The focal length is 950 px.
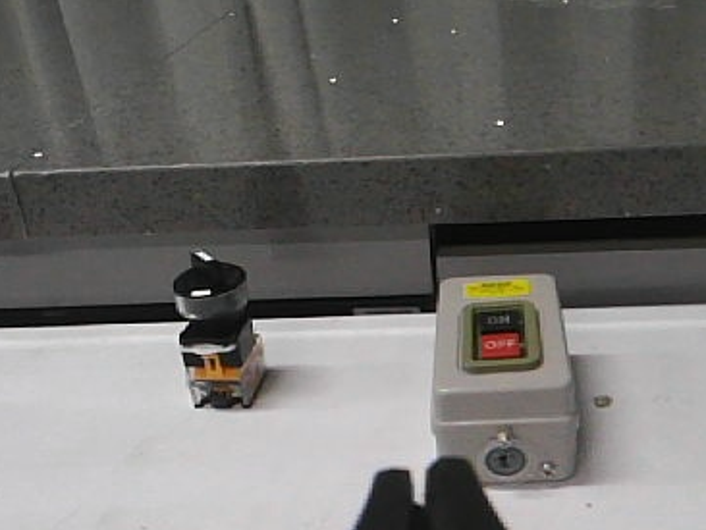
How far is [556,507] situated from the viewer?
378 millimetres

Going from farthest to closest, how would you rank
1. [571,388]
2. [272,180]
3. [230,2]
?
[230,2]
[272,180]
[571,388]

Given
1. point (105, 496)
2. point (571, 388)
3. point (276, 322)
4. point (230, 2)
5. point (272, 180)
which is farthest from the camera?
point (230, 2)

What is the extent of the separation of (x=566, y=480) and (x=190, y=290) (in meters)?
0.190

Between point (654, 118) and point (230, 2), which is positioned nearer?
point (654, 118)

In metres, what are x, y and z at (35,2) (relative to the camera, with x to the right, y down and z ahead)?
(-0.329, -0.273, 1.026)

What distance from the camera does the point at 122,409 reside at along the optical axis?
47.9cm

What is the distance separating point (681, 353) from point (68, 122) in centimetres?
39.0

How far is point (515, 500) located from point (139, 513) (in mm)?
157

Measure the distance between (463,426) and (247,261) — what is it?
0.207 m

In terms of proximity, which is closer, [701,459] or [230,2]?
[701,459]

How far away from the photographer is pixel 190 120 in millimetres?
586

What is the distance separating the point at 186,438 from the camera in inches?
17.76

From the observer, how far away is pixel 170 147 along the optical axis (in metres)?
0.541

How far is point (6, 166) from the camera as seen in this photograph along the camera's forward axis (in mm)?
535

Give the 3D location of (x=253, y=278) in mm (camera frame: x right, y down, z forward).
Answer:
(-57, 8, 551)

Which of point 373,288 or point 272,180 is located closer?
point 272,180

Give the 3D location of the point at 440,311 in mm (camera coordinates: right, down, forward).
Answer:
(40, 21, 436)

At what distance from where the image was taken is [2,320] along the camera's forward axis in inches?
22.99

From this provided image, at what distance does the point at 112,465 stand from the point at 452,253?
209 millimetres

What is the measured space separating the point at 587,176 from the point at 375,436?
0.559ft

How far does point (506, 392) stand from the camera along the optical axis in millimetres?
371

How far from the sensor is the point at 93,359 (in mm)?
528
